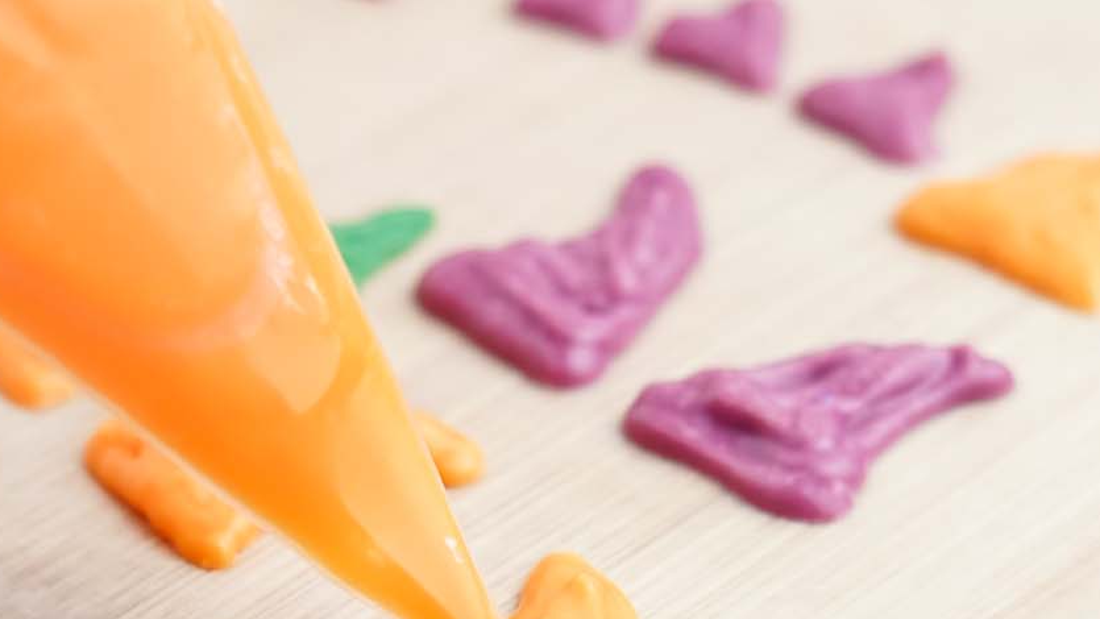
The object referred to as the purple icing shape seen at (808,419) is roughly 2 cm long.
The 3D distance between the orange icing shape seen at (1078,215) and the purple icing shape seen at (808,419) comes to 3 cm.
